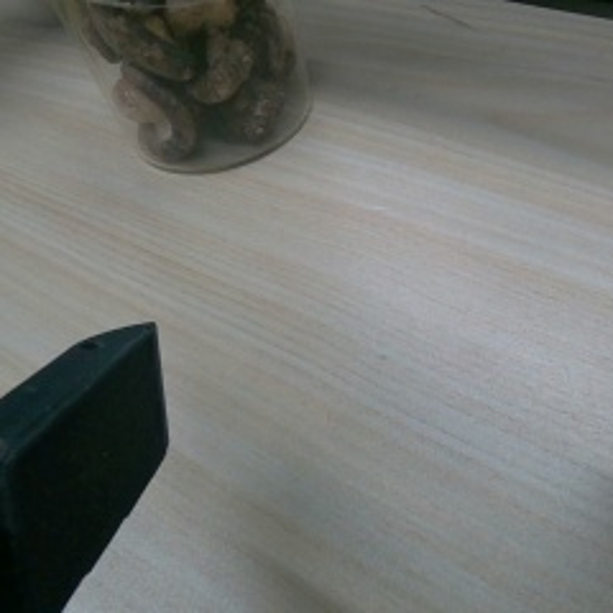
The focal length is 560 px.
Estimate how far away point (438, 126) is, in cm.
18.0
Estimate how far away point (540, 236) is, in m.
0.15
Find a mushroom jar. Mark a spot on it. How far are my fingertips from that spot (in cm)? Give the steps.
Where the fingertips would meet: pixel (418, 338), depth: about 11.2 cm
Mushroom jar: pixel (197, 67), depth: about 15.4 cm
Forward = object depth - fingertip depth = 15.4 - 11.2 = 4.2 cm
Right of the fingertips: about -5.8 cm
Down from the fingertips: about -7.3 cm
Straight-line distance = sqrt(forward^2 + right^2 + down^2) = sqrt(4.2^2 + (-5.8)^2 + (-7.3)^2) = 10.2 cm
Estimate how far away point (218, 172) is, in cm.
17.7
